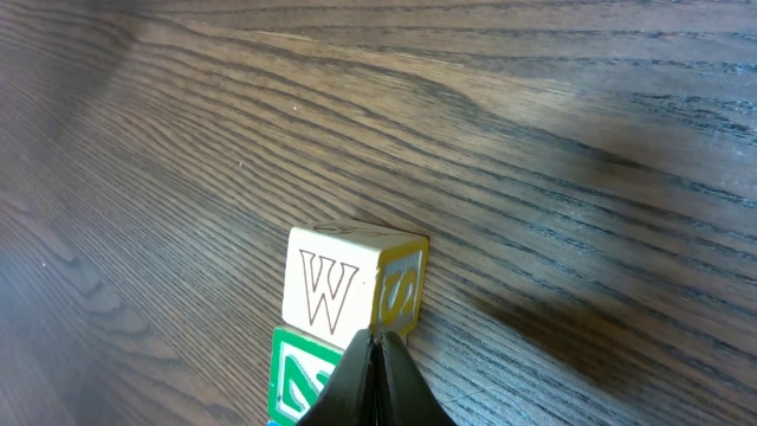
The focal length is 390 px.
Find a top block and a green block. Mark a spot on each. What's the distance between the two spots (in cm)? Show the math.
Top block: pixel (356, 260), depth ≈ 9.7 cm
Green block: pixel (305, 359), depth ≈ 10.7 cm
Gap across the image ≈ 3.2 cm
Depth gap = 10.7 - 9.7 = 1.0 cm
Distance = √(gap across the image² + depth gap²) = √(3.2² + 1.0²) = 3.4 cm
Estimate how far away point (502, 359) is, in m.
0.108
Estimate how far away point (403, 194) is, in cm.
12.3
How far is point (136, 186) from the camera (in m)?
0.214
